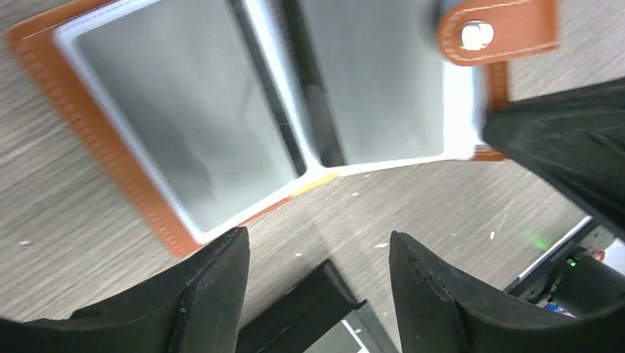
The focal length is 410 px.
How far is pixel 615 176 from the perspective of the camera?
13.7cm

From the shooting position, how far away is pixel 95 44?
0.131 metres

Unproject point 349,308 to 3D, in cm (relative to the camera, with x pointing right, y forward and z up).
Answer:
(1.9, 20.9, -6.8)

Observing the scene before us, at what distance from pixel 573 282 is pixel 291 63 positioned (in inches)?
15.21

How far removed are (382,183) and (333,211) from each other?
3.4cm

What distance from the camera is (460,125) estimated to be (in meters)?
0.153

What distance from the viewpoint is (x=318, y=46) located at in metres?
0.154

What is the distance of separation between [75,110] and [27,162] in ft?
0.077

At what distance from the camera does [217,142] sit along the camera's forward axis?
0.165 m

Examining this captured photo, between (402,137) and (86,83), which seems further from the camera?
(402,137)

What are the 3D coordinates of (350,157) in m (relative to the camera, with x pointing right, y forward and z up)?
(0.016, 0.172, 0.008)

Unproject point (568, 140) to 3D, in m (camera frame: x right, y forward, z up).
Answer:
(0.089, 0.139, 0.013)

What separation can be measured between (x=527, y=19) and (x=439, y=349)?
0.343 feet

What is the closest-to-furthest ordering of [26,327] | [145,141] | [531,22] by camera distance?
1. [26,327]
2. [531,22]
3. [145,141]

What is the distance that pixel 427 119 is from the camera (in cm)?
15.3

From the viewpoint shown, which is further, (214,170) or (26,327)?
(214,170)

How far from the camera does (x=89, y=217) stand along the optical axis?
0.509 ft

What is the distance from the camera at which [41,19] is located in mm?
121

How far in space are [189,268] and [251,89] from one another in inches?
3.26

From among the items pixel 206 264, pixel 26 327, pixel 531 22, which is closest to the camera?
pixel 26 327

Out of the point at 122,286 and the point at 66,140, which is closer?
the point at 66,140

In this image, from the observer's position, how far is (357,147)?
168 millimetres

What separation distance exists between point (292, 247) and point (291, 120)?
0.075 meters
